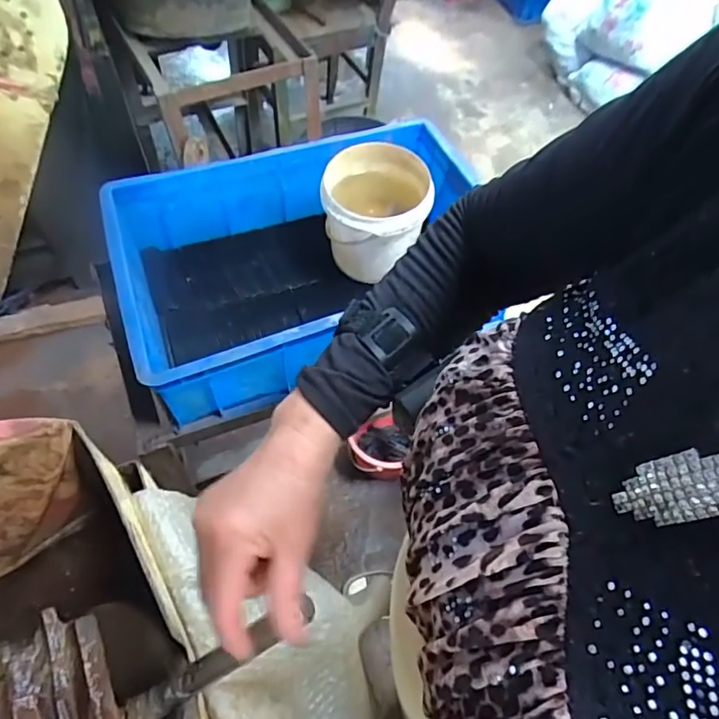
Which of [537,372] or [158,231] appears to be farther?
[158,231]

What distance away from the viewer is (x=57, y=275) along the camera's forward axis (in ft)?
5.065

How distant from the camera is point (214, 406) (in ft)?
2.292

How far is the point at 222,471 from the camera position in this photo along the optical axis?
1.123 meters

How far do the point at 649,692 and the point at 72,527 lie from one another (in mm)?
544

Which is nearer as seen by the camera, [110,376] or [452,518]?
[452,518]

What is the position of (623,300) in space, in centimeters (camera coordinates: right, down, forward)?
(11.6, -2.6, 23.2)

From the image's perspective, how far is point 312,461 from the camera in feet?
1.118

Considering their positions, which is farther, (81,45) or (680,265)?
(81,45)

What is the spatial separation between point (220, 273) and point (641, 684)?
786 millimetres

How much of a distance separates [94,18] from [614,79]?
7.032ft

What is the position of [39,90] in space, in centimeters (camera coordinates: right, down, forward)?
(-59.6, -50.1, 98.4)

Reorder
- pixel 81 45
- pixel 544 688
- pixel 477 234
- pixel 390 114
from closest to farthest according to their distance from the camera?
pixel 544 688 < pixel 477 234 < pixel 81 45 < pixel 390 114

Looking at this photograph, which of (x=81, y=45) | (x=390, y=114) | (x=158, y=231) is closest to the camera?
(x=158, y=231)

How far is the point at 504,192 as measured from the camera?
0.350 metres

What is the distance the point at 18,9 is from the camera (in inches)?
34.15

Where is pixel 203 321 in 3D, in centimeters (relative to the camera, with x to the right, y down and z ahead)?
(-24.0, -5.8, 81.3)

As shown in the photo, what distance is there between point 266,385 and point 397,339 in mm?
370

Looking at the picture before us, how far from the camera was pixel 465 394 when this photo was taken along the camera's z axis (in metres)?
0.271

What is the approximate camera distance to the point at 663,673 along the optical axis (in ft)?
0.569

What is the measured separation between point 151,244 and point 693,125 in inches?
30.04

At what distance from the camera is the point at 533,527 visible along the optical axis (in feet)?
0.711

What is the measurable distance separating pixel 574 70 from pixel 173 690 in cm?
287.3
